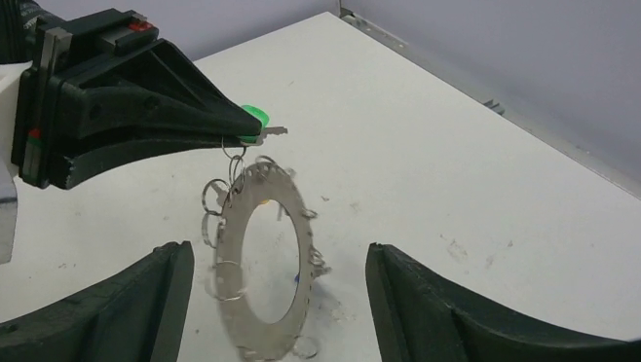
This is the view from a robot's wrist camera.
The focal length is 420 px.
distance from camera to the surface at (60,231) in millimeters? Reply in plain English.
Approximately 508 mm.
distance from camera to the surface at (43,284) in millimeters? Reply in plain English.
Approximately 450 mm.
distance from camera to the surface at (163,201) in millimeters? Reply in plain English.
Approximately 532 mm.
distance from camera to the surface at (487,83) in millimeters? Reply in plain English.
Approximately 665 mm.
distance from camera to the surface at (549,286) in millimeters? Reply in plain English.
Approximately 413 mm.
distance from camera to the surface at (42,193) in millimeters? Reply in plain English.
Approximately 561 mm.
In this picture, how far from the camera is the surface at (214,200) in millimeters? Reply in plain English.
Close to 528 mm.
